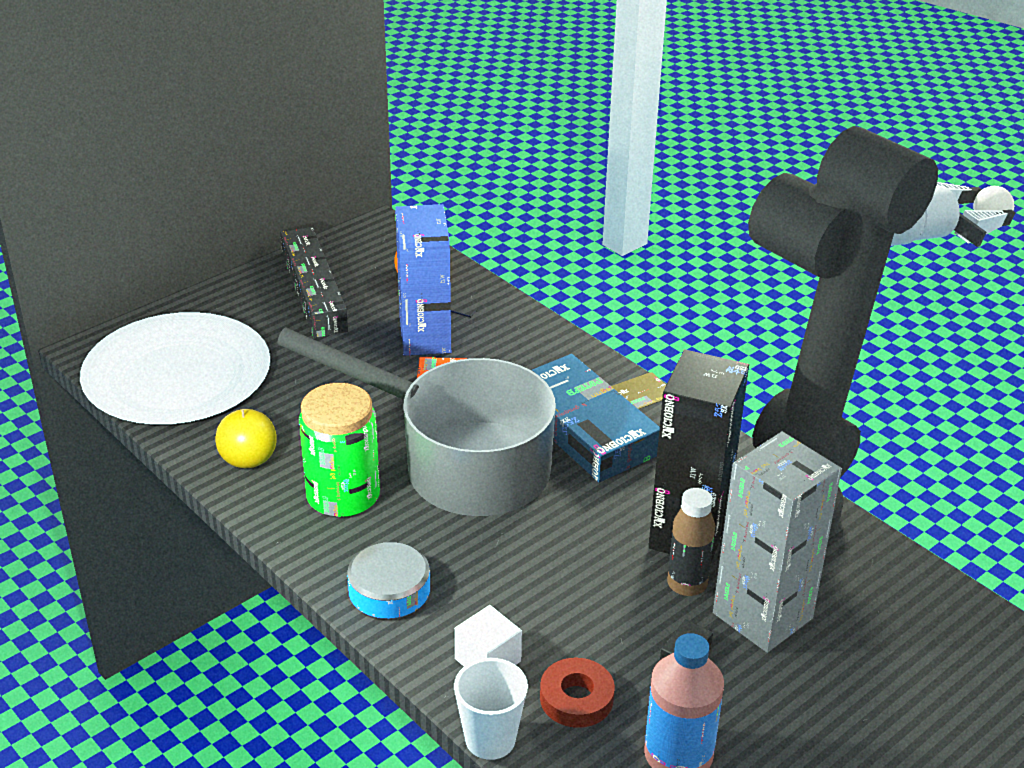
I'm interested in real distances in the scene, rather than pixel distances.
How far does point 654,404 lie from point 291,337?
0.448 m

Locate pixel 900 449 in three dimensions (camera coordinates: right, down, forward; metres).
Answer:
(0.710, 0.120, 2.730)

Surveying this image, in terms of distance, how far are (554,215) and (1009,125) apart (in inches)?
48.82

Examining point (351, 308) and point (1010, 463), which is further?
point (1010, 463)

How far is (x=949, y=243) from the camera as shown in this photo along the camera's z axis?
129.80 inches

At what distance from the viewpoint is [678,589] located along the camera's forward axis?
1.568m

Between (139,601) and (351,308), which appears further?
(139,601)

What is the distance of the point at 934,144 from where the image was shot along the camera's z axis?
366.0 centimetres

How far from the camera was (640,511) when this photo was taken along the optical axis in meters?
1.672

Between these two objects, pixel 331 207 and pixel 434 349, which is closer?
pixel 434 349

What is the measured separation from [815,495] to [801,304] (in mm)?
1741

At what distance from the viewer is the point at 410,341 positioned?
6.188 feet

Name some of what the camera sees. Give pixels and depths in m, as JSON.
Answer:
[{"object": "bottle", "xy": [692, 544], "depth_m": 1.524}]

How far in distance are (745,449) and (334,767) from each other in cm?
80.9

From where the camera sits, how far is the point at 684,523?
1519 mm

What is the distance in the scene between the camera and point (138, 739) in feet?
7.156

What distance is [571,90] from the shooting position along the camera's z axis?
12.689ft

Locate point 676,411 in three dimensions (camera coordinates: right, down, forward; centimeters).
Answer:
(16.5, 2.8, 150.1)
